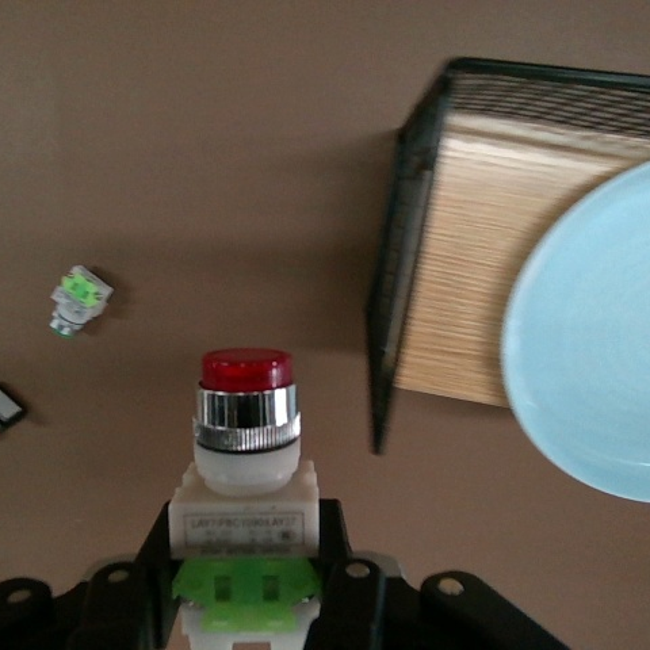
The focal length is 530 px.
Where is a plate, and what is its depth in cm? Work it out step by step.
Position in the image: (608, 335)
Edges: (608, 182), (608, 492)
Apparent size = 492 - 182 = 310 px
Real size ≈ 16.3 cm
Depth = focal length · real size / apparent size = 530 · 16.3 / 310 = 27.9 cm
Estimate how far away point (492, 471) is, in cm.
48.3
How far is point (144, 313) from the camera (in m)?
0.49
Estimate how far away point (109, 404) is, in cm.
52.0
